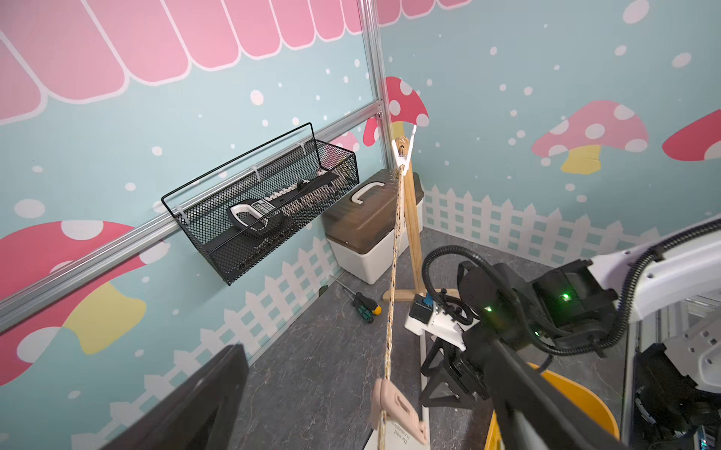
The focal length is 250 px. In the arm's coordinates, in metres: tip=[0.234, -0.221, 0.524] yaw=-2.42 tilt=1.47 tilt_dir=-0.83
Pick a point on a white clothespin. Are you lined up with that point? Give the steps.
White clothespin: pixel (401, 160)
Where the gripper would land, going straight down: below the picture
Error right in the picture ≈ 0.051 m
Error up in the picture ≈ 0.327 m
Picture right, in the arm's axes = (cos(yaw), sin(yaw)) = (cos(-2.42), sin(-2.42)) = (-0.751, -0.661)
Picture up, in the arm's axes = (-sin(yaw), cos(yaw)) = (0.661, -0.751)
Move = error right * picture right + error up * picture up = 0.051 * (-0.751, -0.661) + 0.327 * (0.661, -0.751) = (0.178, -0.279) m
New position = tip + move = (0.234, -0.221) + (0.178, -0.279) = (0.412, -0.500) m
Distance to move = sqrt(0.178^2 + (-0.279)^2) = 0.331 m
Lined up (within 0.02 m)? 0.331 >= 0.02, so no
